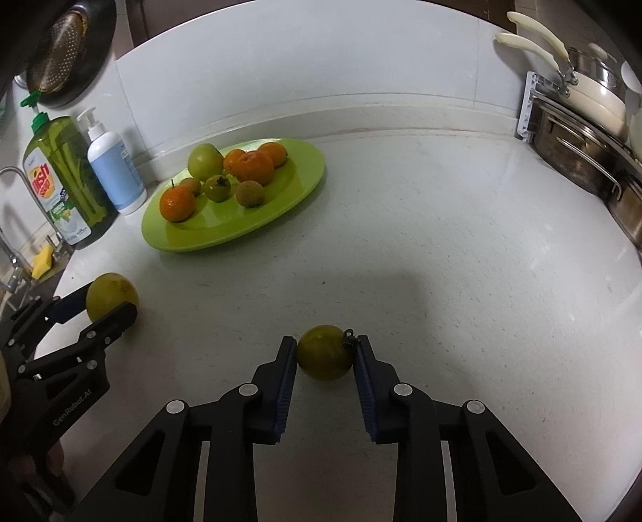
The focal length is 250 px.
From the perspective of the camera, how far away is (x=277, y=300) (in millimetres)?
164

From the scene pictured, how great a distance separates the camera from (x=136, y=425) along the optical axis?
0.109m

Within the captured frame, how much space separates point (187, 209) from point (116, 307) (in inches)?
5.10

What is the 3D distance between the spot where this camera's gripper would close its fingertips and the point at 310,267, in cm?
6.7

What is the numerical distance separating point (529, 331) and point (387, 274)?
0.115 m

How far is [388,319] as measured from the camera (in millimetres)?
148

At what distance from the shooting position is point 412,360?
12.9 cm

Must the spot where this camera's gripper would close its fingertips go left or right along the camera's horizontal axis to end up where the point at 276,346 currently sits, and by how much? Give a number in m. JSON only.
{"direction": "left", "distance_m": 0.030}

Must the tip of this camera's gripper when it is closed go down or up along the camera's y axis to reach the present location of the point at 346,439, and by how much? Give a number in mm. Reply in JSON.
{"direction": "down", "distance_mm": 47}

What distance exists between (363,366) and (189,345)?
0.121 meters

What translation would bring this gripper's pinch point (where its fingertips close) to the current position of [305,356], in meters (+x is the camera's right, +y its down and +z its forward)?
(-0.010, 0.001, -0.016)

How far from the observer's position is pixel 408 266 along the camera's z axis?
0.171 m

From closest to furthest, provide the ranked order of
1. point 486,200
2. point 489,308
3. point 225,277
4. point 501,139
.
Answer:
point 489,308
point 225,277
point 486,200
point 501,139

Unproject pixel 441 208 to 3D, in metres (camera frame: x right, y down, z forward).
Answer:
(0.111, -0.064, 0.210)

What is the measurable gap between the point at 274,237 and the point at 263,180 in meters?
0.077

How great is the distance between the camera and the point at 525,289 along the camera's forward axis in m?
0.146

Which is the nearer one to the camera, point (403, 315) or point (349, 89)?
point (403, 315)

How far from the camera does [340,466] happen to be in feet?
0.320

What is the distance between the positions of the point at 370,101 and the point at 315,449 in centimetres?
42.5

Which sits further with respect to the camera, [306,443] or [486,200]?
[486,200]

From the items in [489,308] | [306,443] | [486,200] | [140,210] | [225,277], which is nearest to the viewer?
[306,443]

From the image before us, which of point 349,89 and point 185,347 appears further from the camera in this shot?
point 349,89

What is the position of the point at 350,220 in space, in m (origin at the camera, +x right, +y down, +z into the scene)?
(0.023, -0.048, 0.207)

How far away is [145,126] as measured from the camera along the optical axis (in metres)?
0.262

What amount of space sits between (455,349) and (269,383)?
0.358ft

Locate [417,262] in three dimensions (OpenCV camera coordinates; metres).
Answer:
(0.068, -0.010, 0.172)

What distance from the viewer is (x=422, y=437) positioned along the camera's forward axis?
54mm
